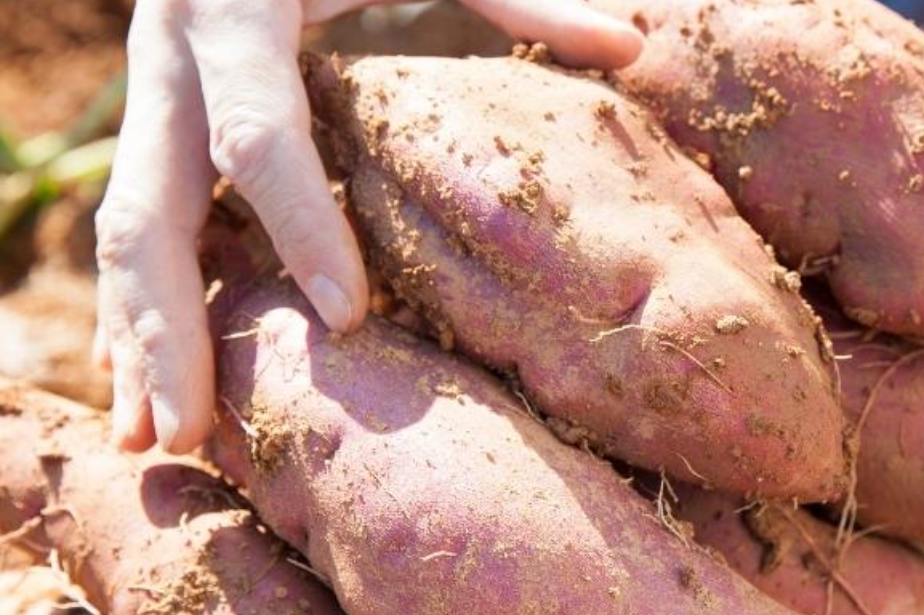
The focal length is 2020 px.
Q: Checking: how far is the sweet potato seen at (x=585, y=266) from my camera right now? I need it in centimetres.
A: Roughly 50.3 centimetres.
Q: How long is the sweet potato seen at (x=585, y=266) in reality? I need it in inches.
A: Roughly 6.7 inches.
